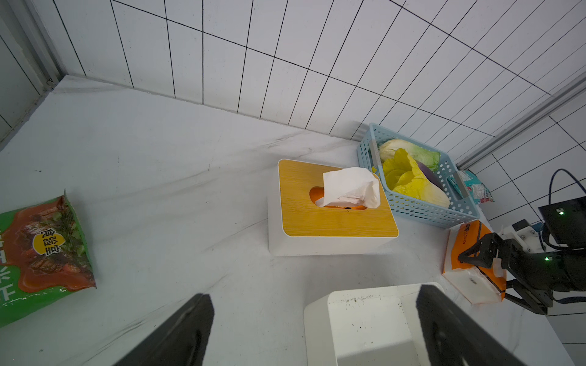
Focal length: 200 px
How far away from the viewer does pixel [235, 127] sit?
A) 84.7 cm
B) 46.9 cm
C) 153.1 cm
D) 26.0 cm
B
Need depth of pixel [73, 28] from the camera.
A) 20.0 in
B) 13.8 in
B
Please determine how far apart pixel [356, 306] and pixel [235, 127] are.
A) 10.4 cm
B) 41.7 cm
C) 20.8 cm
B
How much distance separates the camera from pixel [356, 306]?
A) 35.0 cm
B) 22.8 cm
A
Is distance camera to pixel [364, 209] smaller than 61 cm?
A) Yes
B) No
A
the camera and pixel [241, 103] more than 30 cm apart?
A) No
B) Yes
B
